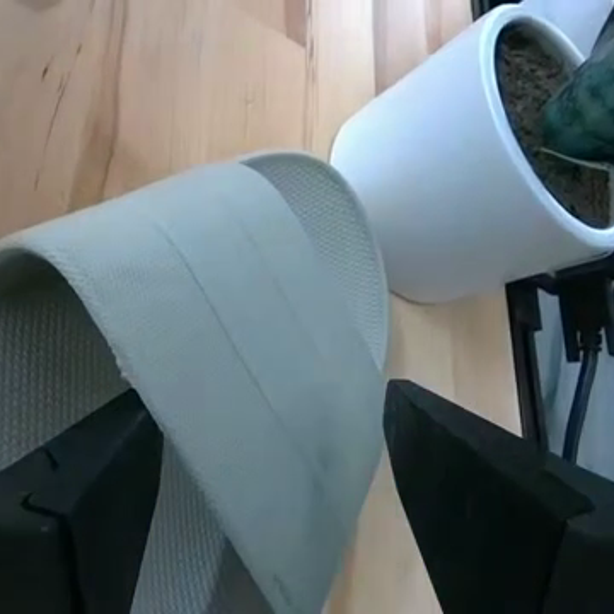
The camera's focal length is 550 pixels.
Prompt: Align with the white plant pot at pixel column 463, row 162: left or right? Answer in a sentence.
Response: Relative to my fingers, the white plant pot at pixel column 463, row 162 is on my right.

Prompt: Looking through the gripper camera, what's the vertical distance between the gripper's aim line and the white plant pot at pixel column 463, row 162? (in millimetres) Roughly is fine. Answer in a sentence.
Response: In the eye-in-hand camera, the up/down gap between the gripper's aim and the white plant pot at pixel column 463, row 162 is 40 mm up.

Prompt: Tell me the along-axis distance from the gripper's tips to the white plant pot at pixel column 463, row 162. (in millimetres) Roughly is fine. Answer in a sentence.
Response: In the pointing direction, the distance still to close between the jaws and the white plant pot at pixel column 463, row 162 is 89 mm.

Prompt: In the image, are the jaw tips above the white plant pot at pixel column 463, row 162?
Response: No.

